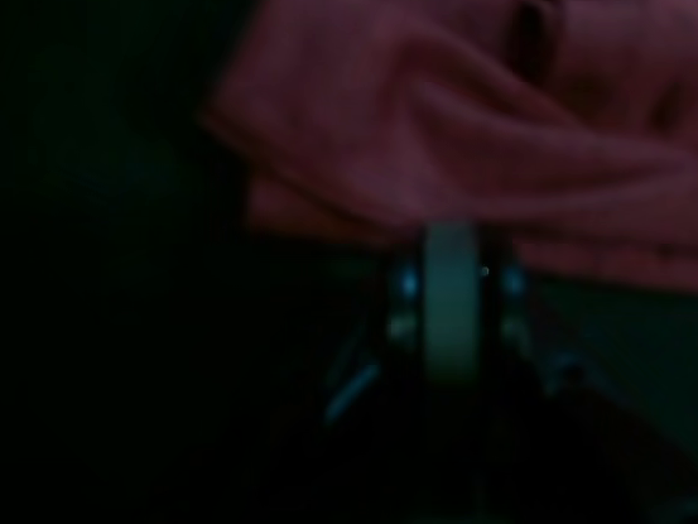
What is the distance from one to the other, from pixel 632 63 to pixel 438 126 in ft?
0.131

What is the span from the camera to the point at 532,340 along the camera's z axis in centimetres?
8.5

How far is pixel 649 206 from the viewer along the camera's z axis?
0.131 metres

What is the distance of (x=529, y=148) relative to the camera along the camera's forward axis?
130 millimetres

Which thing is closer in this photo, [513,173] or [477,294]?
[477,294]

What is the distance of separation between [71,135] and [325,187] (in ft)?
0.152

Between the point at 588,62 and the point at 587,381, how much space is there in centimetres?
7.5

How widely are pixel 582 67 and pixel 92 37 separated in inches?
3.53

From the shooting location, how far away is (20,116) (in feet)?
0.431

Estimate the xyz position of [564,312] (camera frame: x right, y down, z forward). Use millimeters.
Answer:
(45, 11, 139)

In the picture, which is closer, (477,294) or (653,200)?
(477,294)

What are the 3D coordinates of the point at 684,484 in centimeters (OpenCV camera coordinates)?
(3.2, 2.1, 6.1)

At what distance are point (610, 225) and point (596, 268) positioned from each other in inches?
0.40

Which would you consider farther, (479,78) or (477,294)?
(479,78)

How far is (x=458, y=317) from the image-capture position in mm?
97

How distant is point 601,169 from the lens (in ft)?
0.431

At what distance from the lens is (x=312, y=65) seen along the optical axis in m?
0.125

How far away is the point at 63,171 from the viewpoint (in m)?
0.132

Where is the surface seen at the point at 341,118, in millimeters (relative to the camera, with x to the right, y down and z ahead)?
(-1, -25, 125)

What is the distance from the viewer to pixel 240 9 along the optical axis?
135 mm
